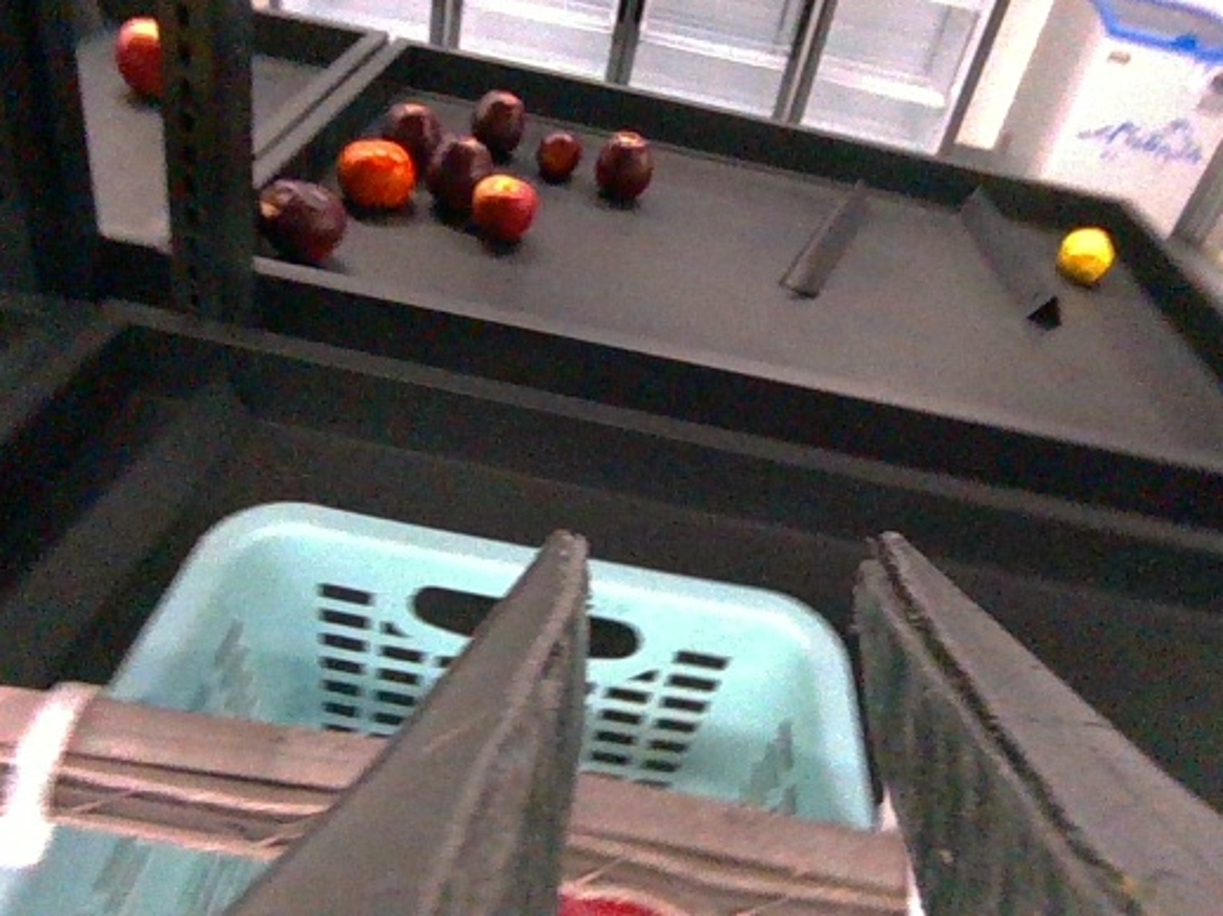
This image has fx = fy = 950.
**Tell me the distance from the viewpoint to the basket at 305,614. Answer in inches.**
16.9

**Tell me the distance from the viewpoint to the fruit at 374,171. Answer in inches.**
42.2

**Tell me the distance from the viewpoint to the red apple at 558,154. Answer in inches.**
49.8

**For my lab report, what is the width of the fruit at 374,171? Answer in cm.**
8.5

